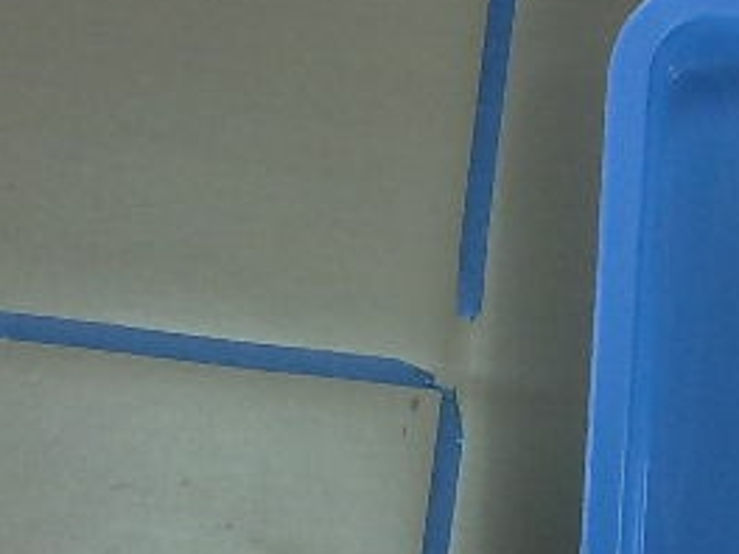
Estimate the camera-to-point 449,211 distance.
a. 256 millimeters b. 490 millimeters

b. 490 millimeters

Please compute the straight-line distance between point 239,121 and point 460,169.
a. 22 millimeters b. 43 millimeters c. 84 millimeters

c. 84 millimeters

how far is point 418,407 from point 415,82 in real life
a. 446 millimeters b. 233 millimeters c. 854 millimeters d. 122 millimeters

d. 122 millimeters

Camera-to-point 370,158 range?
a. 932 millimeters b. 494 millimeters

b. 494 millimeters

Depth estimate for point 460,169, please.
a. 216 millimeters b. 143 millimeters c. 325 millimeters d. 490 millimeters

d. 490 millimeters

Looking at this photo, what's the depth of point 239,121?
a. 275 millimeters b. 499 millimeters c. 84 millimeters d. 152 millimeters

b. 499 millimeters

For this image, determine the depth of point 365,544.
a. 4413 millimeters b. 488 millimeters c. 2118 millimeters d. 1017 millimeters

b. 488 millimeters

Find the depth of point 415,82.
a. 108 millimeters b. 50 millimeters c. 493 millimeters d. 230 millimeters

c. 493 millimeters

